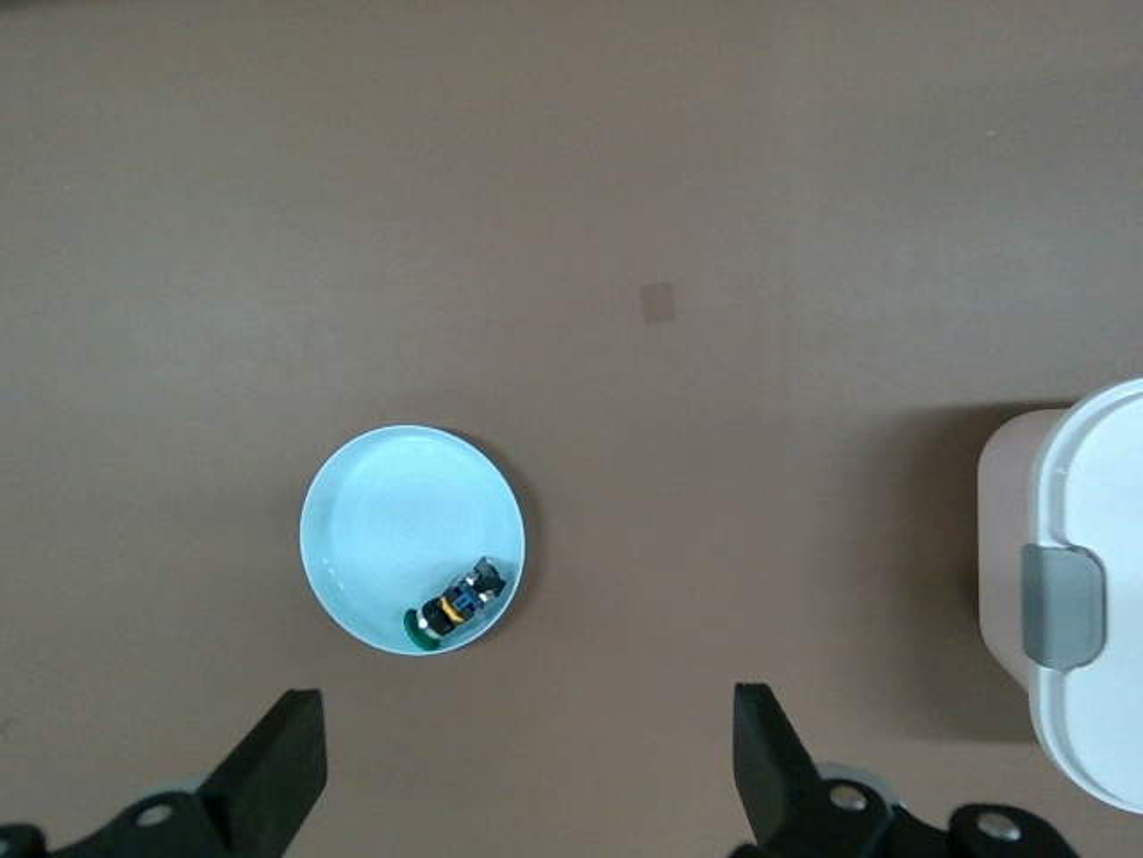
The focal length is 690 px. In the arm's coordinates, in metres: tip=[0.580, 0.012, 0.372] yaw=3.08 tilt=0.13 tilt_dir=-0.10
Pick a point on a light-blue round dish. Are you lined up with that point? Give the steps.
Light-blue round dish: at (402, 510)
Spot straight below the gripper: (626, 475)
Offset right in the image ≈ -0.183 m
Offset up in the image ≈ -0.027 m
Image right, in the arm's axes = (cos(yaw), sin(yaw)) = (cos(3.08), sin(3.08)) = (-0.998, 0.062)
Image up, in the arm's axes = (-sin(yaw), cos(yaw)) = (-0.062, -0.998)
Move = offset right × image right + offset up × image up = -0.183 × (-0.998, 0.062) + (-0.027) × (-0.062, -0.998) = (0.184, 0.016) m
New position = tip + move = (0.580, 0.012) + (0.184, 0.016) = (0.764, 0.028) m
Distance to move = √(0.184² + 0.016²) = 0.185 m
Lined up (within 0.02 m)? 0.185 ≥ 0.02, so no
